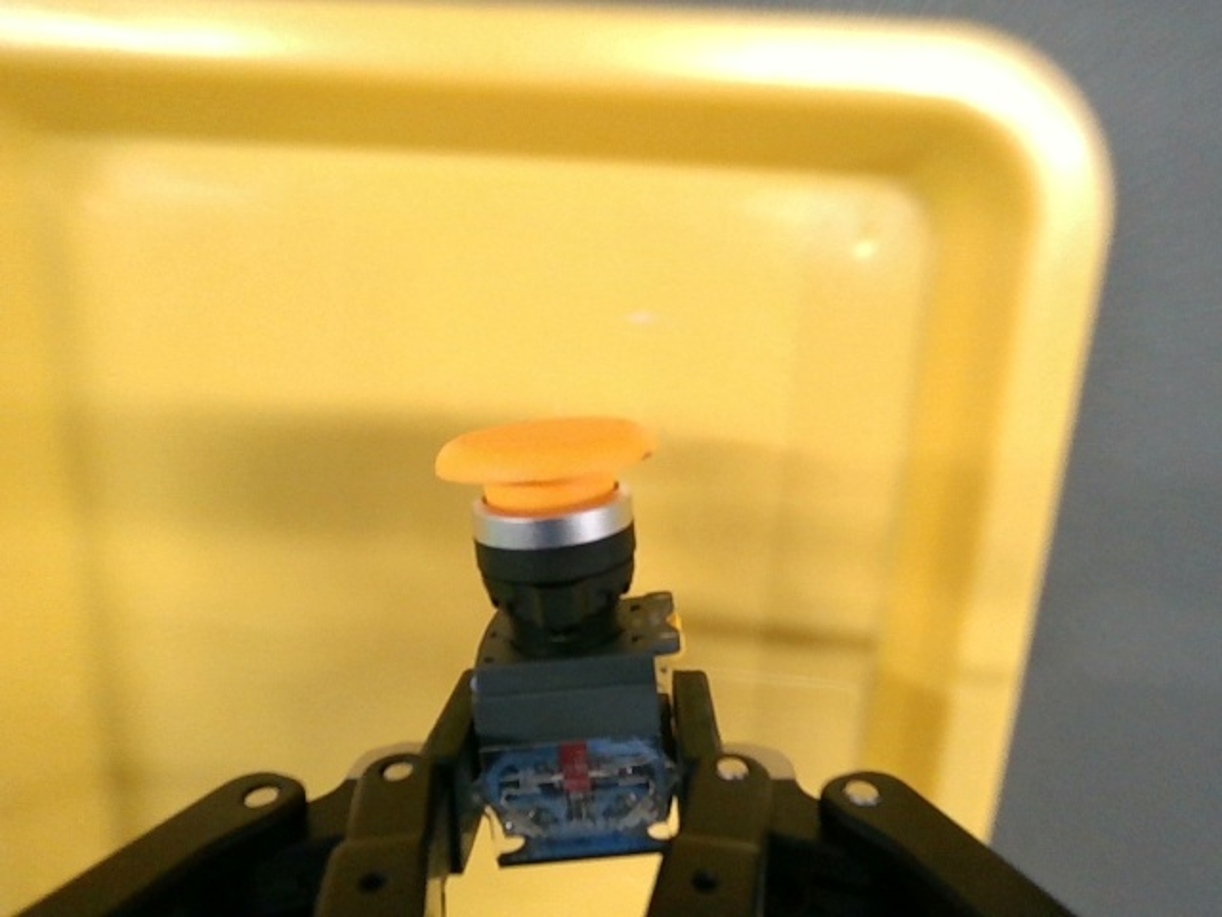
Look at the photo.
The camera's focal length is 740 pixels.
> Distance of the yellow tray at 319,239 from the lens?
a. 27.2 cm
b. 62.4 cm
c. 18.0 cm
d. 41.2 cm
c.
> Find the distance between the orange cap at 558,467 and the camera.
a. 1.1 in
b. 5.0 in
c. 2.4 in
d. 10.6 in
b.
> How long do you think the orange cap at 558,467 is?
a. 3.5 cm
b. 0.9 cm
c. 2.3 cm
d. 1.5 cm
a.
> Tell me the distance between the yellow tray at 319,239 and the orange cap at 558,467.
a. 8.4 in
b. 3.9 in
b.
